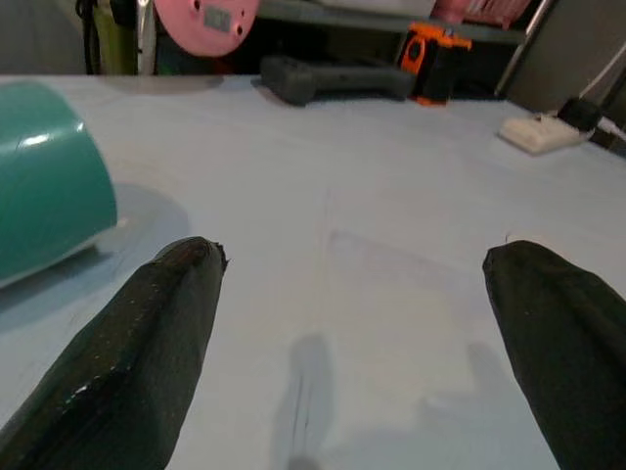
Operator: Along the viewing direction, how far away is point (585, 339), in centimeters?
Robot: 6.5 cm
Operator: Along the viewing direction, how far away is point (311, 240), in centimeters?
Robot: 25.5 cm
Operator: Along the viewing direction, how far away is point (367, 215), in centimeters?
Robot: 29.2 cm
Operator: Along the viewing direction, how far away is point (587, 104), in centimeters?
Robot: 54.4 cm
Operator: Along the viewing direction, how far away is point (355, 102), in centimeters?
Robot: 49.0 cm
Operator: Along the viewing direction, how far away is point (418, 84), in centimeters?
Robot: 53.4 cm
